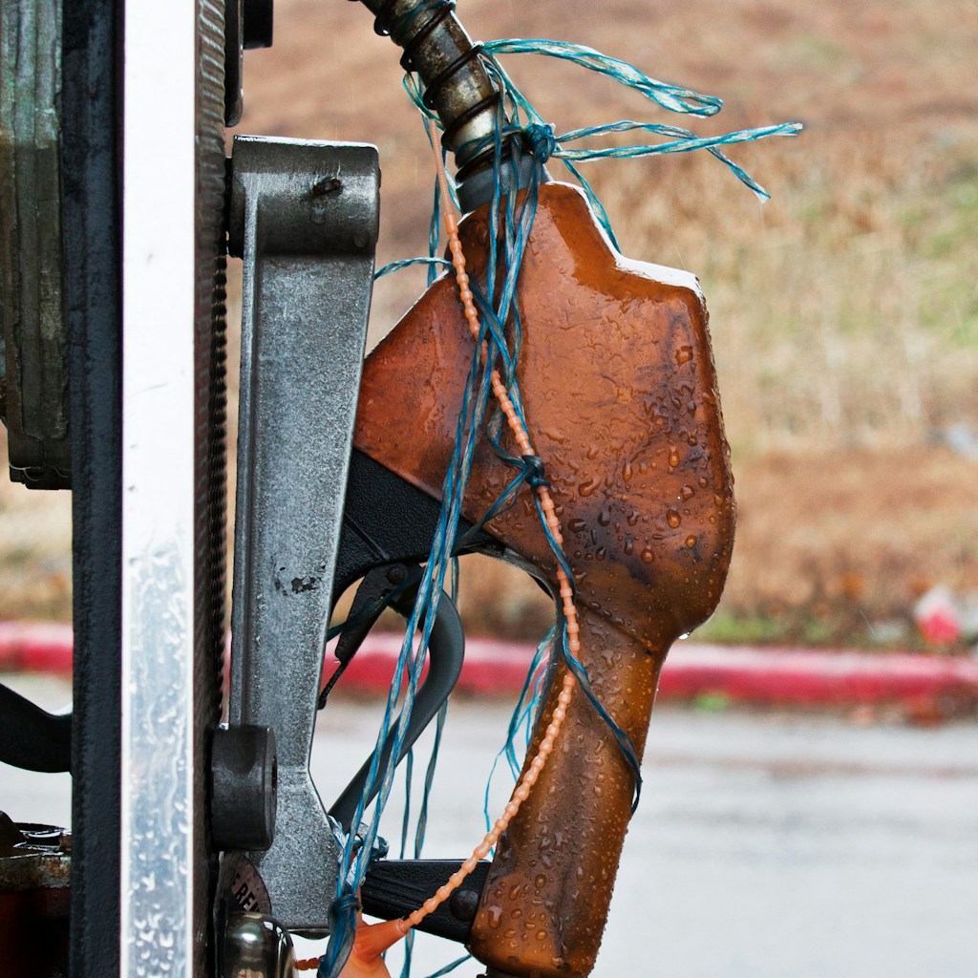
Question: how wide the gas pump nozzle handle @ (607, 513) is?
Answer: 12.5 cm.

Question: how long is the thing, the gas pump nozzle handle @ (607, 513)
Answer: 26.2 cm.

